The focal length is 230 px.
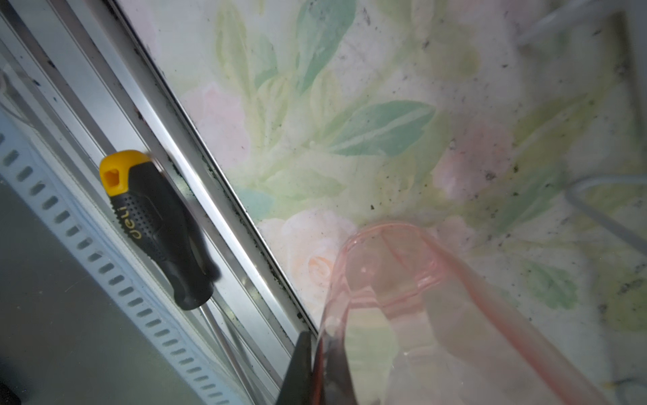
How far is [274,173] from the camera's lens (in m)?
0.13

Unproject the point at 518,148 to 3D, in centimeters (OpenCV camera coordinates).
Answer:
(10.1, -3.1, 11.4)

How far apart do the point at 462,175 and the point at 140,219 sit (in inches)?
6.90

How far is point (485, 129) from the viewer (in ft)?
0.37

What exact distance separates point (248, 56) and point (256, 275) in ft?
0.41

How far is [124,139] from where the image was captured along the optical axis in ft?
0.46

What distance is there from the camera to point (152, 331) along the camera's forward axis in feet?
0.63

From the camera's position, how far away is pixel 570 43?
97 mm

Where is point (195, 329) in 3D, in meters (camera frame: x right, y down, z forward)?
(-0.099, 0.088, 0.186)

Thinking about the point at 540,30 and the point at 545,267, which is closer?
the point at 540,30

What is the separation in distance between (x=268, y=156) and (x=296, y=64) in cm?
4.6

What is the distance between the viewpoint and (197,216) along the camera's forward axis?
15.2cm

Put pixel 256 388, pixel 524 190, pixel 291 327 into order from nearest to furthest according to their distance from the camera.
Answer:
pixel 524 190, pixel 291 327, pixel 256 388

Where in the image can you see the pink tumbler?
(403, 280)

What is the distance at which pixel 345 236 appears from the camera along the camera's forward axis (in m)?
0.14

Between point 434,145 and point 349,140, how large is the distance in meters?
0.04

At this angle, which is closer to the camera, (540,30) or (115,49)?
(540,30)

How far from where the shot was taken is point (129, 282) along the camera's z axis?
17.6cm
